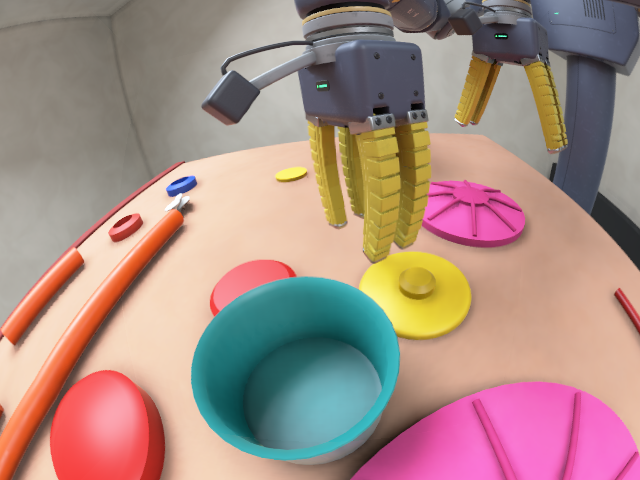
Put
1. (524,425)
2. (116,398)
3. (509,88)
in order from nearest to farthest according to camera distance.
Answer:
(524,425) < (116,398) < (509,88)

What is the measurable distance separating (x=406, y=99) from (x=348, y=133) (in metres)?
0.085

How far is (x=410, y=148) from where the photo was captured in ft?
0.502

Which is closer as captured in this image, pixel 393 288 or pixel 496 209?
pixel 393 288

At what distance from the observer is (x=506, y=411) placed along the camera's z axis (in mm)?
113

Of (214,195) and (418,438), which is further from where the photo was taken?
(214,195)

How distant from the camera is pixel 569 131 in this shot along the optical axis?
39.0cm

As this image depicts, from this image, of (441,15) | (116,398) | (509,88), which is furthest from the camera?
(509,88)

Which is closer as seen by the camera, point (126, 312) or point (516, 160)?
point (126, 312)

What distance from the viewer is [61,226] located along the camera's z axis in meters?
1.475

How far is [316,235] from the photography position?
0.345m

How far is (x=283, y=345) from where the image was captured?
20.7 cm

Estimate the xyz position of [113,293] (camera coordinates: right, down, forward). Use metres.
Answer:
(-0.282, 0.073, 0.267)

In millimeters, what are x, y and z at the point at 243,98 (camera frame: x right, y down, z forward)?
(-41, -75, 118)

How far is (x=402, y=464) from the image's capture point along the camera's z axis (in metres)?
0.107

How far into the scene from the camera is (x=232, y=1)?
1482mm

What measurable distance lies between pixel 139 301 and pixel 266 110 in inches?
88.27

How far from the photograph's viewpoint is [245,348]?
0.582 ft

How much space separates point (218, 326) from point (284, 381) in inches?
2.85

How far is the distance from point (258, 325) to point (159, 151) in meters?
3.120

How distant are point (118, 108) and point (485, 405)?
343.1 centimetres

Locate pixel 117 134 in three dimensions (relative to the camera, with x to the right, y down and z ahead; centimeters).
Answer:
(-225.0, -117.2, 206.3)

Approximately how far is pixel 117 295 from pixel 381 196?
357 millimetres
